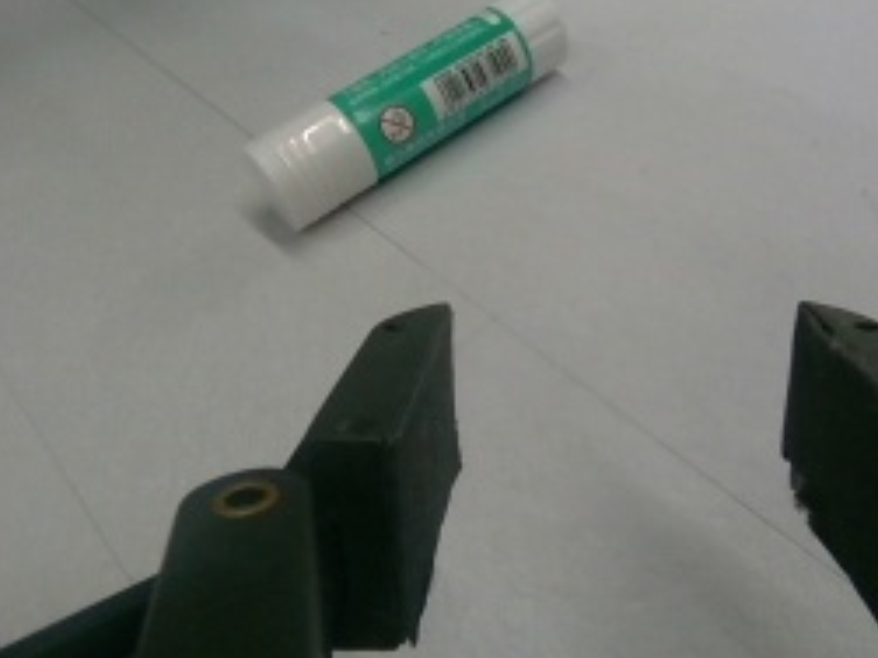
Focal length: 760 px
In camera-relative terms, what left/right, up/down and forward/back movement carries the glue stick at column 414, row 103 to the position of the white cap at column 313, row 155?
Left 2.4 cm, down 1.6 cm and back 0.8 cm.
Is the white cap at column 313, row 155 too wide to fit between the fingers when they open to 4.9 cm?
No.
